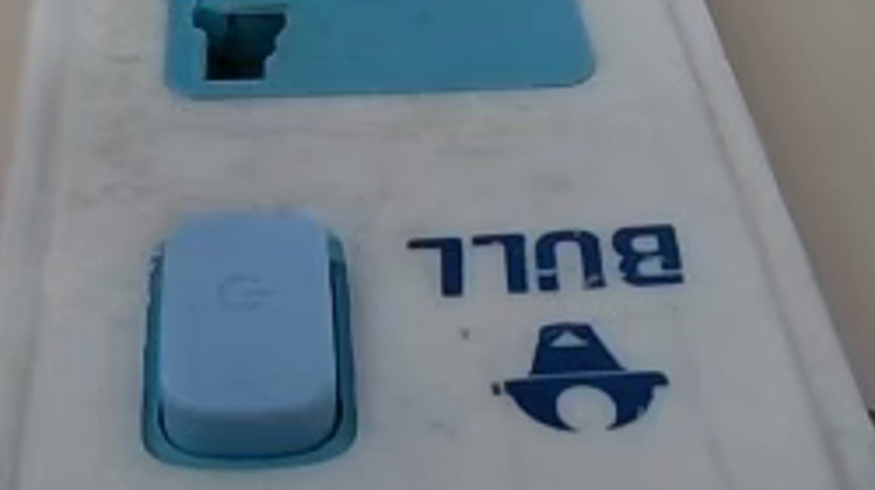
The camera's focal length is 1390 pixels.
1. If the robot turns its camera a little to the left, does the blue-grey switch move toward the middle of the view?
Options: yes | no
yes
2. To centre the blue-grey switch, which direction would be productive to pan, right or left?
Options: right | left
left
